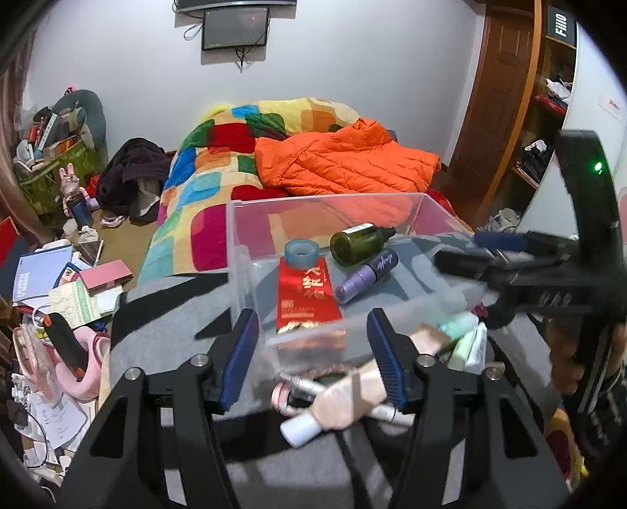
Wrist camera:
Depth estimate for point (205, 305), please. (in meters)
0.217 m.
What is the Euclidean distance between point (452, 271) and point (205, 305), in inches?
8.6 in.
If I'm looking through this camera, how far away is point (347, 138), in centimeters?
60.3 cm.
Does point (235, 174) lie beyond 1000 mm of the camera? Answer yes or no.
No.
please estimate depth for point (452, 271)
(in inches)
5.6 in.
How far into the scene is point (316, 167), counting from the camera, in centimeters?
54.9 cm.
